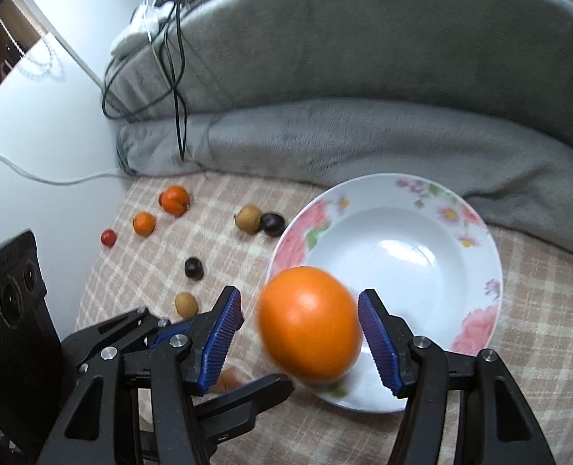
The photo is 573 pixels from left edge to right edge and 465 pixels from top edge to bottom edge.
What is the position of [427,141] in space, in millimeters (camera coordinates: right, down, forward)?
(112, -73, 166)

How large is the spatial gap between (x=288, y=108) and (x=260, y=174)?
3.54 inches

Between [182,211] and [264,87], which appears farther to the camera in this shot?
[182,211]

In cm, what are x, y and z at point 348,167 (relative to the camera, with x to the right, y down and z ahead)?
(5.6, -6.0, 21.8)

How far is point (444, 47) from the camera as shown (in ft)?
0.35

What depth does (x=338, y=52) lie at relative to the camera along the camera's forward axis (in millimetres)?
157

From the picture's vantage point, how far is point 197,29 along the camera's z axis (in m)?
0.17

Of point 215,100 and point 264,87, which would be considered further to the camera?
point 215,100

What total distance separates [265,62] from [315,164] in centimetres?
11.3

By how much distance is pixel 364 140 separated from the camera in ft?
0.65

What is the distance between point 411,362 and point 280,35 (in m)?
0.23

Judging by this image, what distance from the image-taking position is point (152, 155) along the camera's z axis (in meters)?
0.38

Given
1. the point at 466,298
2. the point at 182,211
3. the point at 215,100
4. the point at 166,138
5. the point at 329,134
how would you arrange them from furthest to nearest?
1. the point at 166,138
2. the point at 182,211
3. the point at 215,100
4. the point at 329,134
5. the point at 466,298

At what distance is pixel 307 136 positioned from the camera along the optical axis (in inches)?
8.49

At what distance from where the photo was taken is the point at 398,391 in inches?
2.35

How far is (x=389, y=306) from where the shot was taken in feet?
0.58

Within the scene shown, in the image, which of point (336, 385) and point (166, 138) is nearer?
point (336, 385)

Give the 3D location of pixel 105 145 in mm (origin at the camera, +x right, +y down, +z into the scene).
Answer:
(-373, -175, 385)

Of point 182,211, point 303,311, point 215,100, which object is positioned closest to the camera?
point 303,311

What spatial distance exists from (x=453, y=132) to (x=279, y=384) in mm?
203

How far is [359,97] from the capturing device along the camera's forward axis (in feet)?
0.62

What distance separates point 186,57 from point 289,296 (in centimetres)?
27.7

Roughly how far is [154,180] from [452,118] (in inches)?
17.76
